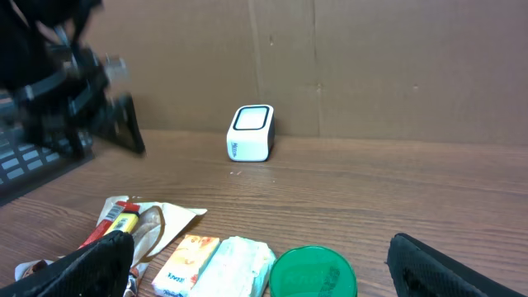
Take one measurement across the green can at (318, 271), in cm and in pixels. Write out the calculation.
Actual span ≈ 6.2 cm
Opposite edges: (271, 271), (353, 271)
Apparent span = 353 − 271 = 82 px
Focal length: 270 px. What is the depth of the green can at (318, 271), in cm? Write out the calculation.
Depth = focal length × actual span / apparent span = 270 × 6.2 / 82 = 20.4 cm
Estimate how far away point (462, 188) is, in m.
0.40
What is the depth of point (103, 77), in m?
0.30
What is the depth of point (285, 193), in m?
0.45
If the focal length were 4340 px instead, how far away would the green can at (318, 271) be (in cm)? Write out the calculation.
Depth = focal length × actual span / apparent span = 4340 × 6.2 / 82 = 328.1 cm
